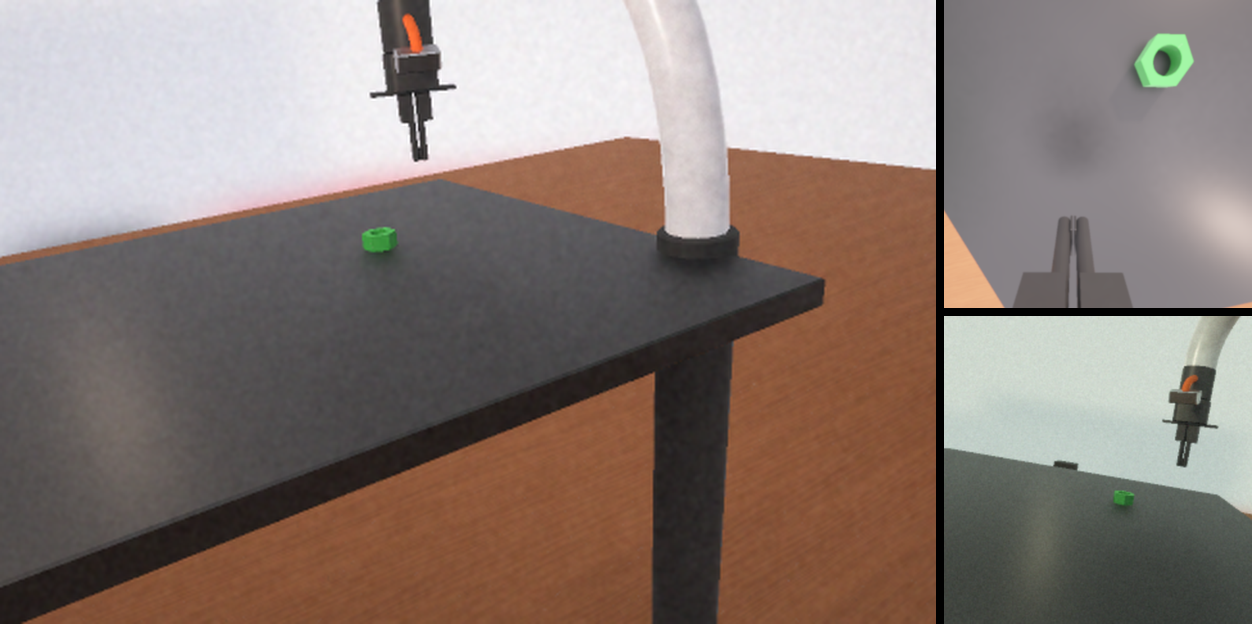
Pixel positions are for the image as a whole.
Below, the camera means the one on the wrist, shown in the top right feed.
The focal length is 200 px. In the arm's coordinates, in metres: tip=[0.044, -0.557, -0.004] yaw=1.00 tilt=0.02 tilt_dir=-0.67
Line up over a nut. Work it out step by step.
Nut: at (1176, 57)
Going straight down, the gripper lands at: (1073, 182)
Offset right in the picture ≈ 0.089 m
Offset up in the picture ≈ 0.124 m
Picture right, in the arm's axes = (cos(yaw), sin(yaw)) = (cos(1.00), sin(1.00)) = (0.540, 0.841)
Picture up, in the arm's axes = (-sin(yaw), cos(yaw)) = (-0.841, 0.540)
Move = offset right · picture right + offset up · picture up = 0.089 · (0.540, 0.841) + 0.124 · (-0.841, 0.540) = (-0.056, 0.142) m
Target = tip + move = (0.044, -0.557) + (-0.056, 0.142) = (-0.012, -0.415) m
Distance to move = √((-0.056)² + 0.142²) = 0.153 m
Lined up before moving (within 0.02 m)? 0.153 ≥ 0.02, so no
